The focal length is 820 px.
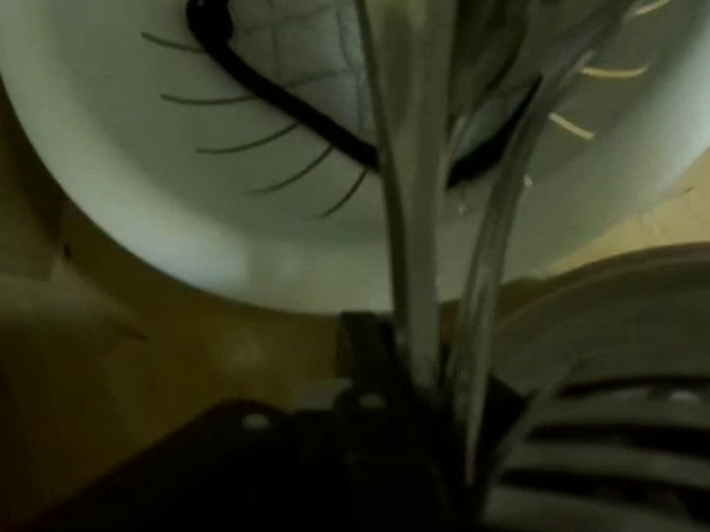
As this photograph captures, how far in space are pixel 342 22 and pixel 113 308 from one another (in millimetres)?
197

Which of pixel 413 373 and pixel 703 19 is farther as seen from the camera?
pixel 703 19

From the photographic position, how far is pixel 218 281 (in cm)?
25.4

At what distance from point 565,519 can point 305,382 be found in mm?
318

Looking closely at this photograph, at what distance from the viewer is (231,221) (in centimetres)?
26.0

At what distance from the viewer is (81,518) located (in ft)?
0.31

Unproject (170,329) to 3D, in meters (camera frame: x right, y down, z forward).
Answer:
(-0.100, 0.034, 0.431)

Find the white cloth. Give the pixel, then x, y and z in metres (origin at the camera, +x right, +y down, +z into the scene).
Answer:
(312, 26), at (-0.020, -0.107, 0.367)

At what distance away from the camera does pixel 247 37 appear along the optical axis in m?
0.37

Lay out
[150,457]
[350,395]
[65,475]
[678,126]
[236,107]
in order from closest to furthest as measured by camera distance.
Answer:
[150,457] < [350,395] < [678,126] < [236,107] < [65,475]

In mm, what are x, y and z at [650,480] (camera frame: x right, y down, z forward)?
(40, 29, 118)

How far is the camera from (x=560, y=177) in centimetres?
23.5

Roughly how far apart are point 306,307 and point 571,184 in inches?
3.21

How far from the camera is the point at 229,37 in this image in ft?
1.19

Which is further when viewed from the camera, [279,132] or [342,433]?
[279,132]

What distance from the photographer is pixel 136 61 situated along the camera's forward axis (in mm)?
317

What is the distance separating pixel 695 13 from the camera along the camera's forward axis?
9.16 inches

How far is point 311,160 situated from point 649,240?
150mm
